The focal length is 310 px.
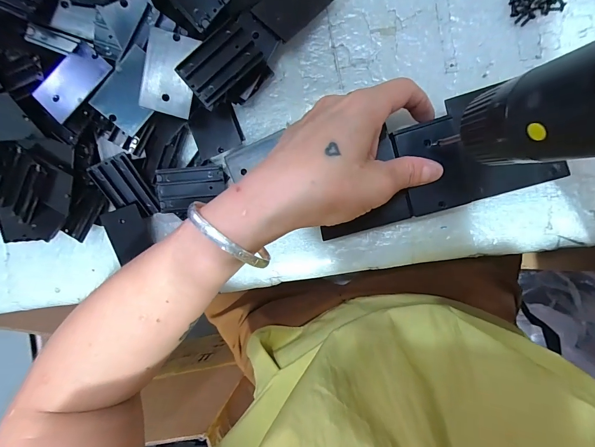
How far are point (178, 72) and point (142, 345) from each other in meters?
0.181

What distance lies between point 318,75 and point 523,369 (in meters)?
0.233

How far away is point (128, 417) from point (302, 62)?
0.933 feet

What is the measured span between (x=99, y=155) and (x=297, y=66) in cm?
17.3

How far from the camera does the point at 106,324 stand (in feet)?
0.586

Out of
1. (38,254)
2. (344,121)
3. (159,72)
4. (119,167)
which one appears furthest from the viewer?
(38,254)

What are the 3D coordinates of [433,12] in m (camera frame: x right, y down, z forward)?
(0.099, -0.154, 0.229)

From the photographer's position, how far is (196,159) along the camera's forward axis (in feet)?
0.852

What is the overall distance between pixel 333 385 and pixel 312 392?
0.016 meters

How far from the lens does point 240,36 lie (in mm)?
221

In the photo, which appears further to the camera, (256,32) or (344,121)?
(256,32)

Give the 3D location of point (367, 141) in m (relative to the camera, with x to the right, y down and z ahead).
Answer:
(0.038, -0.044, 0.169)

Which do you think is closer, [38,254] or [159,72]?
[159,72]

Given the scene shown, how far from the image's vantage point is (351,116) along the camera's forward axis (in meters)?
0.168

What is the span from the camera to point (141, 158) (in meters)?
0.253

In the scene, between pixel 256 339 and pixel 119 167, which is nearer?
pixel 119 167

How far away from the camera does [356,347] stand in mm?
254

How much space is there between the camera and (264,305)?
18.38 inches

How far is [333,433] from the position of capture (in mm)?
174

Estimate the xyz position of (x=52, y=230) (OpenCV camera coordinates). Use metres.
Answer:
(-0.204, 0.006, 0.261)

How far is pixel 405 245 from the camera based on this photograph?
9.47 inches

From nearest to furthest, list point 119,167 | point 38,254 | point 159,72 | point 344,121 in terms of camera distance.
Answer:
point 344,121, point 159,72, point 119,167, point 38,254

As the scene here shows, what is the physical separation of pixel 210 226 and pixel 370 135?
0.322 ft
